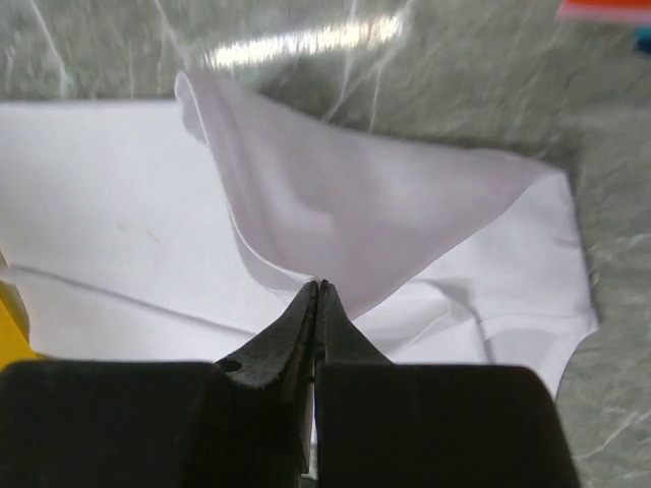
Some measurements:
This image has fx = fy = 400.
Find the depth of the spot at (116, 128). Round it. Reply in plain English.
The depth is 31 cm.

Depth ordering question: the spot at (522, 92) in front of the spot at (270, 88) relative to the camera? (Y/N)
Y

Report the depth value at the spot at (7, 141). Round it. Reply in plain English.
I'd estimate 37 cm.

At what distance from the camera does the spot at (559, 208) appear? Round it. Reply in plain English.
Estimated at 23 cm.

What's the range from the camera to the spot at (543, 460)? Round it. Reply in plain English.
I'd estimate 3 cm.

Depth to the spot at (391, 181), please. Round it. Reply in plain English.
I'd estimate 25 cm.

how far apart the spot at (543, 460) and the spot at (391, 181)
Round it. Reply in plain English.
roughly 23 cm

